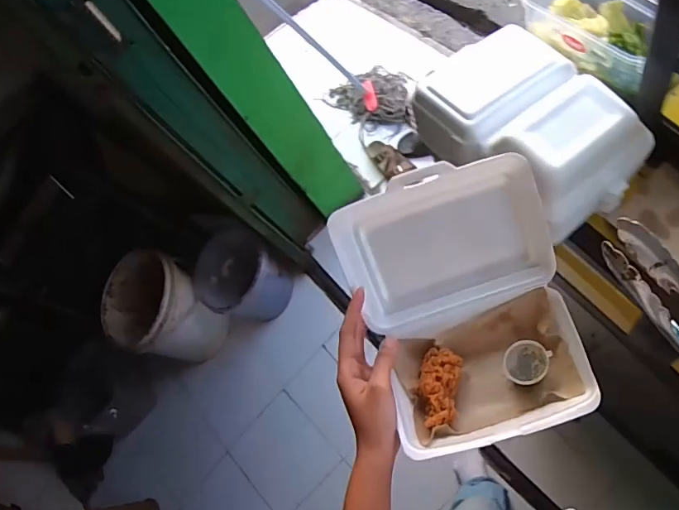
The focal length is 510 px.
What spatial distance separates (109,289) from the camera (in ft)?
5.04

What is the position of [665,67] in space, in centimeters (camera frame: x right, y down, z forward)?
(32.1, -21.5, 43.3)

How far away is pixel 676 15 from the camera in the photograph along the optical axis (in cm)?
37.4

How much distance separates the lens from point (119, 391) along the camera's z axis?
1.57 metres

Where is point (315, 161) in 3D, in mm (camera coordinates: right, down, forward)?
(-74, -255, 1404)

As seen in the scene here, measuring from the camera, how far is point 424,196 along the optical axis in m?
0.46

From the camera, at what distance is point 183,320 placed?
4.793ft

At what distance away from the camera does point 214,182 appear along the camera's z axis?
3.911ft

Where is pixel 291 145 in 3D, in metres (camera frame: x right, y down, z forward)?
(-0.132, -0.277, 1.290)

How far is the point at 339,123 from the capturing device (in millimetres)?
1877

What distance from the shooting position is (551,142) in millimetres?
486

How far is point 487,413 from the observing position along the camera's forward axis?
1.513 feet
